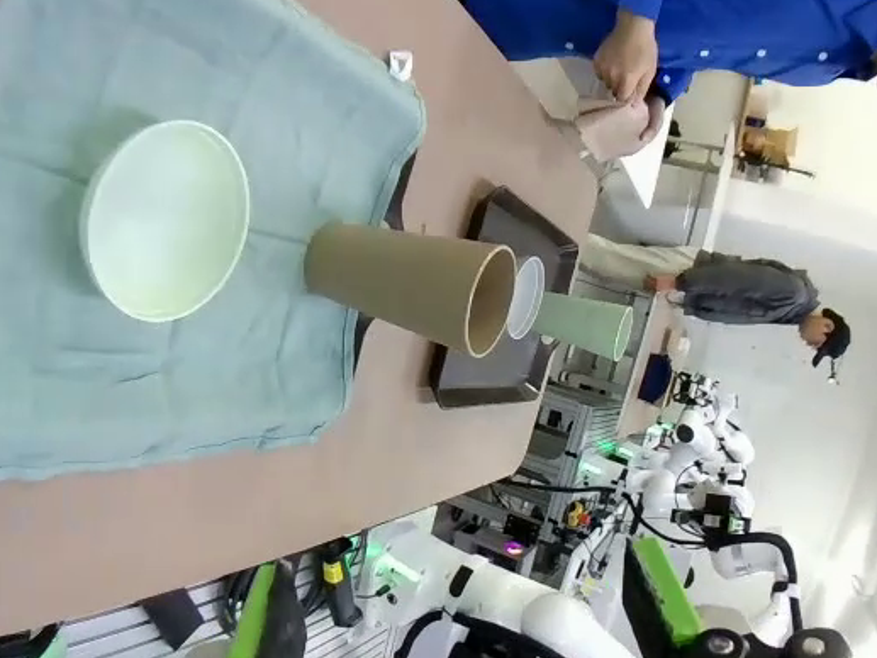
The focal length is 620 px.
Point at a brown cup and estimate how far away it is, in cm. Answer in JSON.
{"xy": [443, 289], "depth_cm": 43.2}
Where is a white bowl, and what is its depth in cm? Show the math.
Position in the image: (533, 301)
Edges: (519, 337), (535, 256)
Size in pixels = sqrt((535 - 519)^2 + (337 - 256)^2) = 83 px
Physical size ≈ 11.4 cm
Distance = focal length * physical size / size in pixels = 620 * 11.4 / 83 = 85.2 cm
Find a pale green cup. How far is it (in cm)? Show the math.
Position in the image: (594, 326)
Edges: (576, 345), (592, 301)
Size in pixels = sqrt((592 - 576)^2 + (345 - 301)^2) = 47 px
Physical size ≈ 7.3 cm
Distance = focal length * physical size / size in pixels = 620 * 7.3 / 47 = 96.3 cm
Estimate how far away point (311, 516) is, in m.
0.599
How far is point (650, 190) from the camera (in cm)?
166.1
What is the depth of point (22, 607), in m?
0.296
